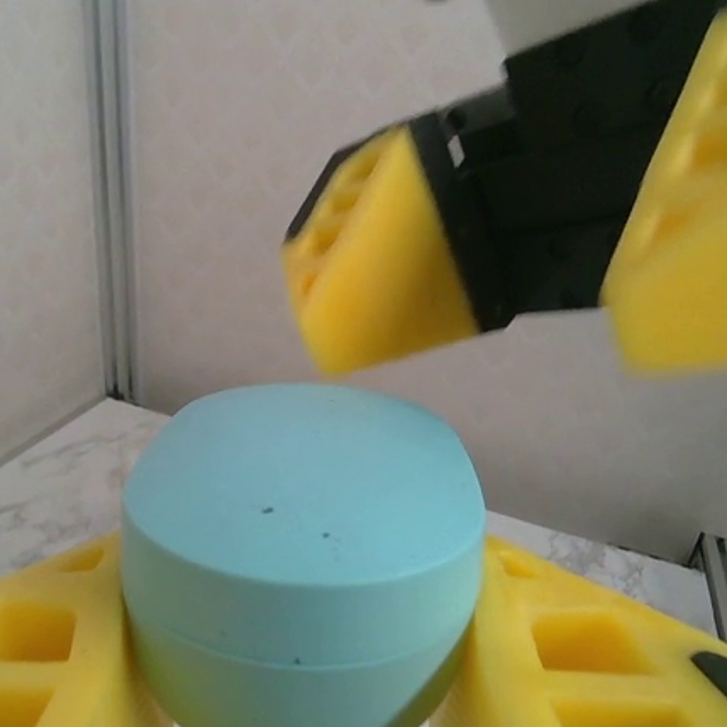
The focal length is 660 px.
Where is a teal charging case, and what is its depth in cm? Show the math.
Location: (304, 526)
Endpoints: (122, 576), (480, 576)
Span in the image = 480 - 122 = 358 px
True span ≈ 3.5 cm
Depth = focal length * true span / span in the image = 660 * 3.5 / 358 = 6.5 cm
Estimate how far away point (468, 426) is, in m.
0.754
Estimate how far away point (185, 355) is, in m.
0.879
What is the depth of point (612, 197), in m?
0.158
